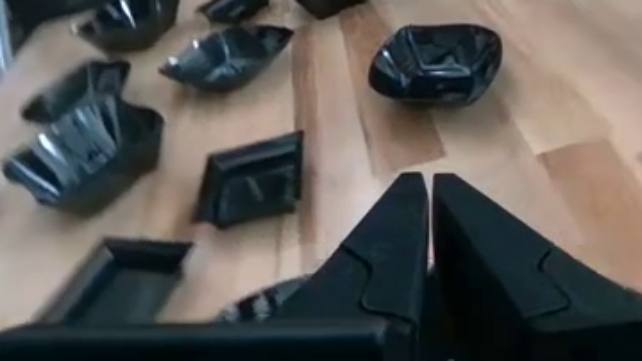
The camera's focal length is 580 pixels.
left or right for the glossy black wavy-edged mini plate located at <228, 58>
Left.
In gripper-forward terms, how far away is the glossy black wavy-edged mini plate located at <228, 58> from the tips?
The glossy black wavy-edged mini plate located at <228, 58>: 358 mm.
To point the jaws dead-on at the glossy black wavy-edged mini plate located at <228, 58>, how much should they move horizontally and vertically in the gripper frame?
To center the glossy black wavy-edged mini plate located at <228, 58> on the tool axis, the gripper moves 134 mm to the left and 82 mm down.
